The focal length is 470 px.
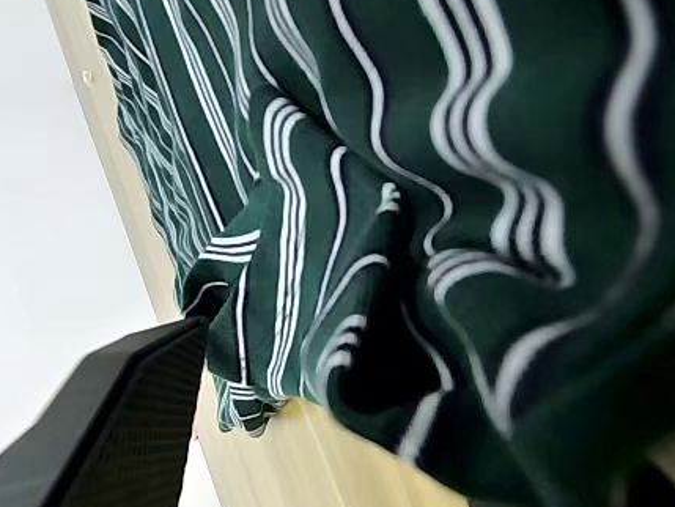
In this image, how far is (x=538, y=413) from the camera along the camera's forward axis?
0.063 metres

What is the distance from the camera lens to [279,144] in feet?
0.373

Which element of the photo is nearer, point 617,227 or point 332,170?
point 617,227

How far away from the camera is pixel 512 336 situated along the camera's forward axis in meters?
0.067

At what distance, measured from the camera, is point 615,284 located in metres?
0.065

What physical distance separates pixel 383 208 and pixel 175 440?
0.180 feet

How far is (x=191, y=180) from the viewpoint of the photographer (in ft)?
0.752

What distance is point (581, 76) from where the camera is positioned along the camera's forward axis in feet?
0.220

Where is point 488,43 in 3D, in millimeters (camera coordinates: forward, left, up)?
(77, -23, 32)

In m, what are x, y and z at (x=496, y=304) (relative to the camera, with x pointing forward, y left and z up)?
(0.070, -0.023, -0.007)

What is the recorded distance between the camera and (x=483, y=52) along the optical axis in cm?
7.8

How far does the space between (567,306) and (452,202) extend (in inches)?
0.97

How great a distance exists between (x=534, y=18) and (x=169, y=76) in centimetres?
18.1

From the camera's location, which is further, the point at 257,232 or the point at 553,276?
the point at 257,232

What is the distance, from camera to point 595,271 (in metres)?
0.067

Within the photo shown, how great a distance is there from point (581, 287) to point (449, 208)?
0.077ft

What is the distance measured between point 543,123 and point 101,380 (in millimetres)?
73

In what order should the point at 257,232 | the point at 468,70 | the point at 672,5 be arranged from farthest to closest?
the point at 257,232 → the point at 468,70 → the point at 672,5

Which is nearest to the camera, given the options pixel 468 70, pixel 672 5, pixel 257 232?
pixel 672 5

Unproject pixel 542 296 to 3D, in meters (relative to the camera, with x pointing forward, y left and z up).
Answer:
(0.067, -0.028, -0.006)

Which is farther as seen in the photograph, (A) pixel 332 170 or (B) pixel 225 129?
(B) pixel 225 129

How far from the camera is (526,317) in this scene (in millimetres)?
67

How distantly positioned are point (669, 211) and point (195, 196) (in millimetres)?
201
